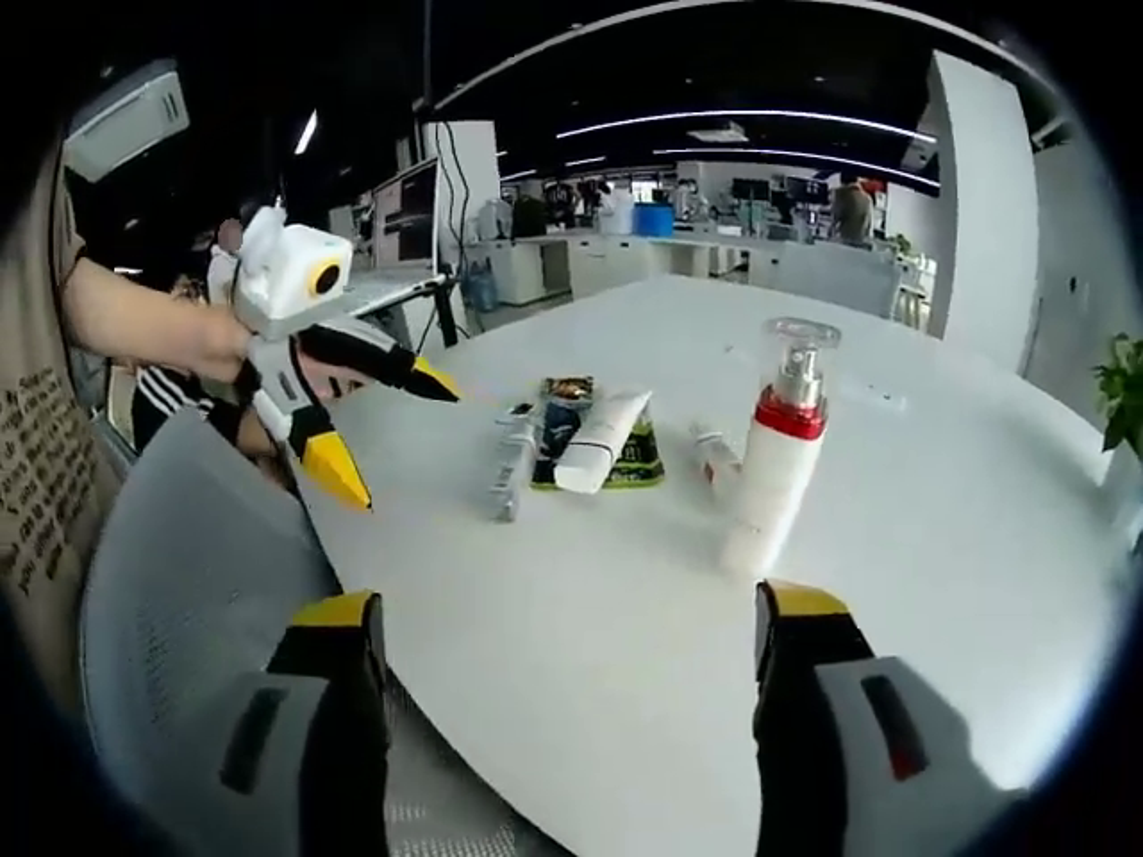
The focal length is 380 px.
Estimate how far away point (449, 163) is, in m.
3.529
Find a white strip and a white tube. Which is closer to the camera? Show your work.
White strip: at (779, 152), depth: about 371.6 cm
White tube: at (593, 450), depth: about 31.0 cm
Comparison: 31.0 < 371.6
Closer to the camera: white tube
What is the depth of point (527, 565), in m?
0.255
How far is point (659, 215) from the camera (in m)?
2.515
